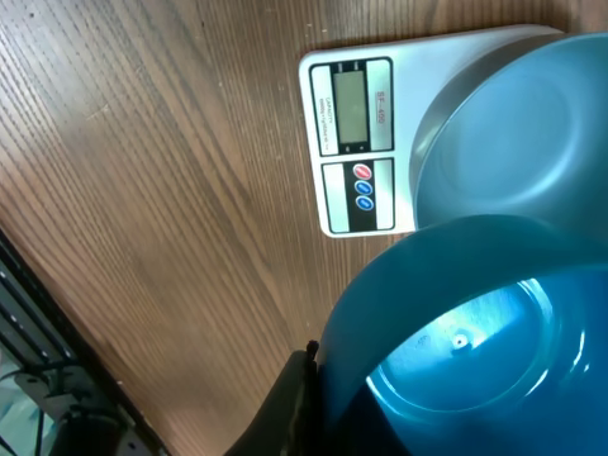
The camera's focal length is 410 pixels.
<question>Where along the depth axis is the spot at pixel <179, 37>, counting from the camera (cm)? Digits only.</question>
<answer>27.2</answer>
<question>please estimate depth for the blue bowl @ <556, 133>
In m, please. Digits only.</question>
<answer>0.283</answer>
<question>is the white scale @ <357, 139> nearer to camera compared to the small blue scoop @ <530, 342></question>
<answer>No</answer>
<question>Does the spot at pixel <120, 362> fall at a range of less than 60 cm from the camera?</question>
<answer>Yes</answer>
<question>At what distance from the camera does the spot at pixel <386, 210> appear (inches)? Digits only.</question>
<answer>13.3</answer>
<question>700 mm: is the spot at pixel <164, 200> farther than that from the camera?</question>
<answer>No</answer>
